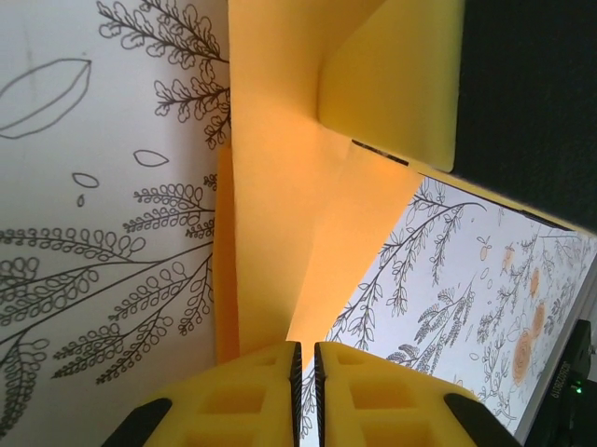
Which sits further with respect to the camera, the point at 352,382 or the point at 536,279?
the point at 536,279

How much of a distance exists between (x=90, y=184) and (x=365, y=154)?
79 mm

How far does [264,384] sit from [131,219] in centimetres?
4.2

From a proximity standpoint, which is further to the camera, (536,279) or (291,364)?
(536,279)

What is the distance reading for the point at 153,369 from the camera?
80mm

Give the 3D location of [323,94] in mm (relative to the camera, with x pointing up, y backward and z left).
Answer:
(33, -92, -5)

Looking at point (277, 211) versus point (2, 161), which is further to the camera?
point (277, 211)

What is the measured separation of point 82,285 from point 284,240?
0.046 meters

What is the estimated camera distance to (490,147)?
2.27 inches

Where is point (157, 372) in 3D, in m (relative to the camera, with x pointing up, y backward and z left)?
(-0.033, -0.080, 0.032)

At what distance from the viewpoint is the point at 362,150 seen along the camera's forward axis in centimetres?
11.5

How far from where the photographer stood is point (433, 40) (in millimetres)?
59

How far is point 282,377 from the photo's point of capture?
0.070 metres

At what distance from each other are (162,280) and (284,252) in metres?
0.031

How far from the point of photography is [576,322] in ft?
1.279

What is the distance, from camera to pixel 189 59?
0.080m

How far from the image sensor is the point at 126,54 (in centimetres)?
7.1

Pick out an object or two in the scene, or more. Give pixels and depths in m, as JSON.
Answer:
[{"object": "sheet", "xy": [280, 205], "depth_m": 0.093}]
